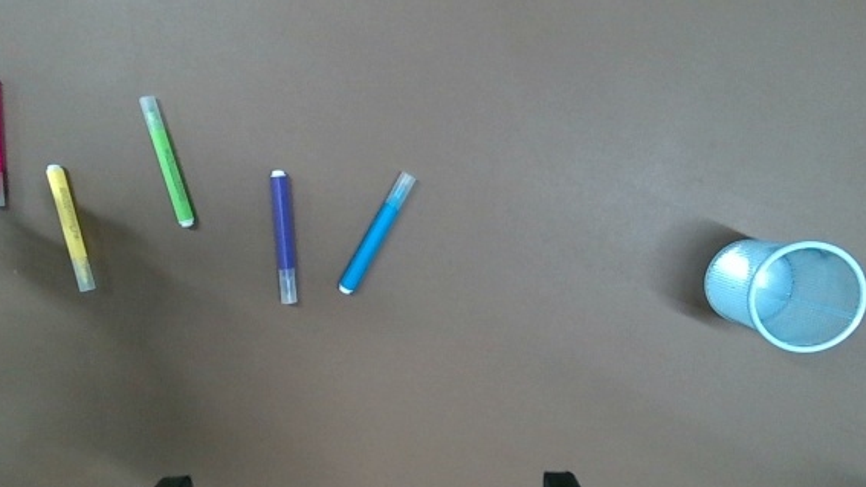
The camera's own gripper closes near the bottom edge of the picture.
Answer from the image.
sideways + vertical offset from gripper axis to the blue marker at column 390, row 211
0.3cm left; 6.6cm up.
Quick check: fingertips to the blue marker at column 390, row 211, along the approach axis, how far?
41.9cm forward.
